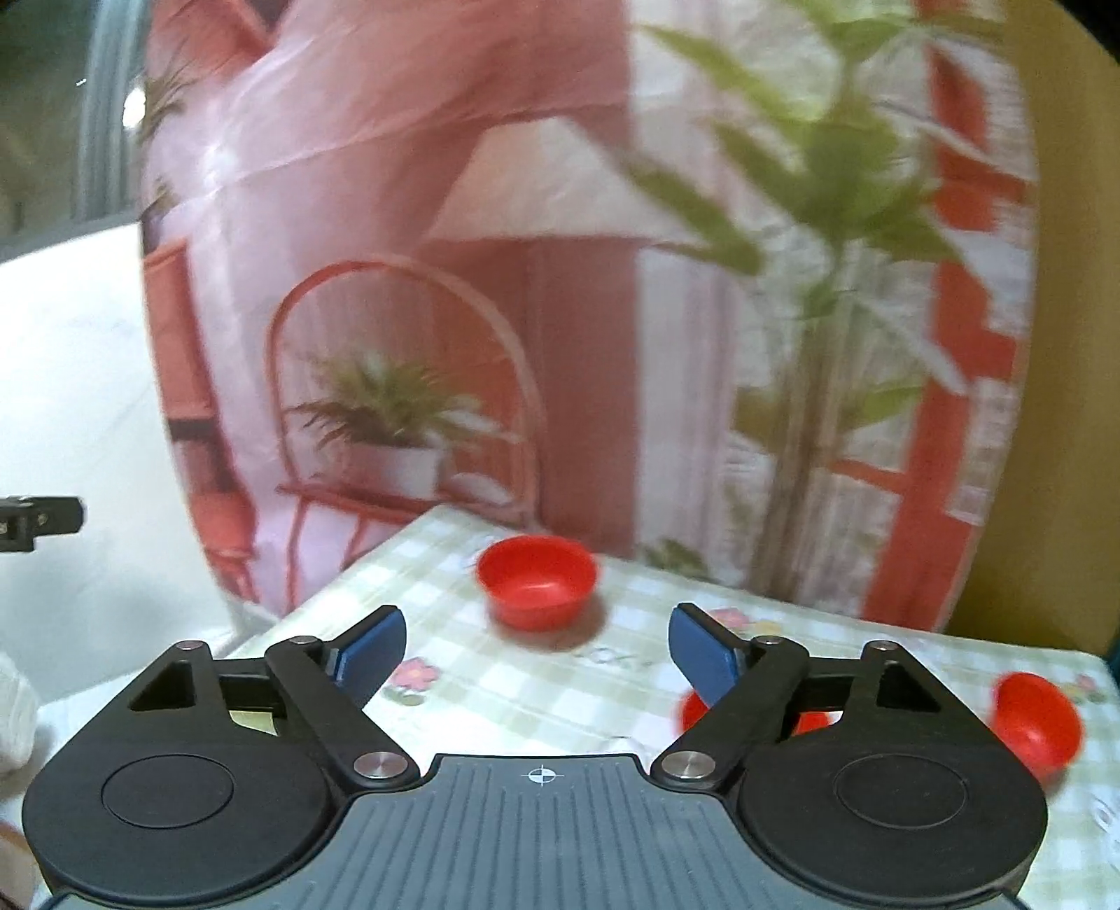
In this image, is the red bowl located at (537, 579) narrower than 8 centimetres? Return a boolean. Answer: false
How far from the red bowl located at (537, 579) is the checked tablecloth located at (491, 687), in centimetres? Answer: I'd say 13.7 centimetres.
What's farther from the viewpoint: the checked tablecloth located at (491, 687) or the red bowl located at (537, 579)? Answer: The red bowl.
